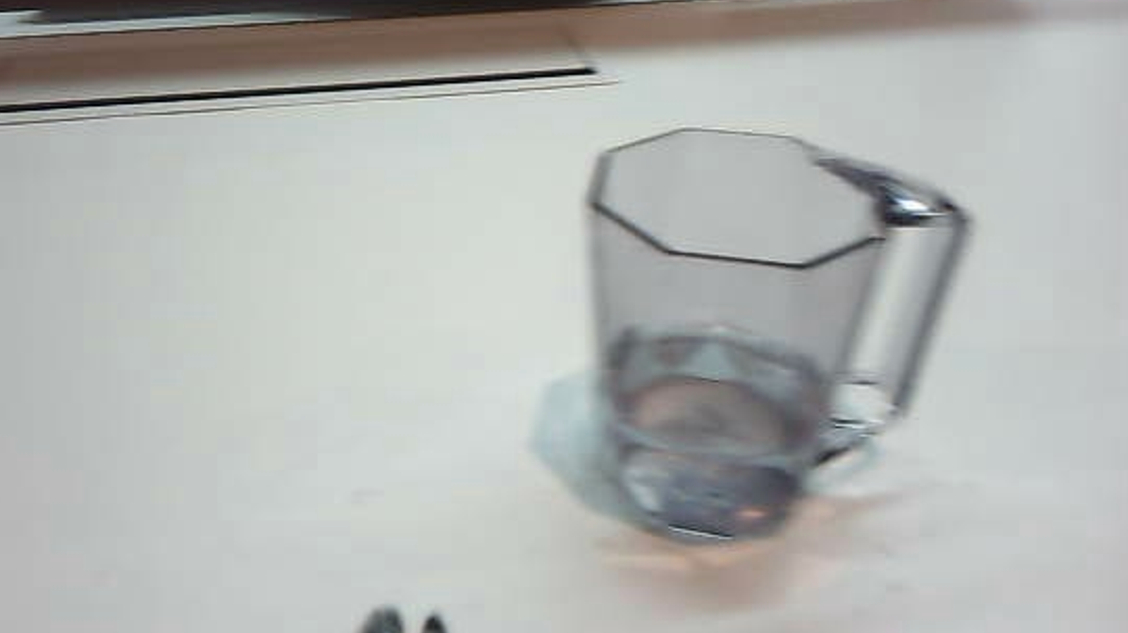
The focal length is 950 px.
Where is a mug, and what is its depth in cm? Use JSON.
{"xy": [769, 270], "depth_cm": 22.6}
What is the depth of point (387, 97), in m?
0.584
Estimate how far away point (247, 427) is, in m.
0.332
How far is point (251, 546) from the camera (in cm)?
28.7
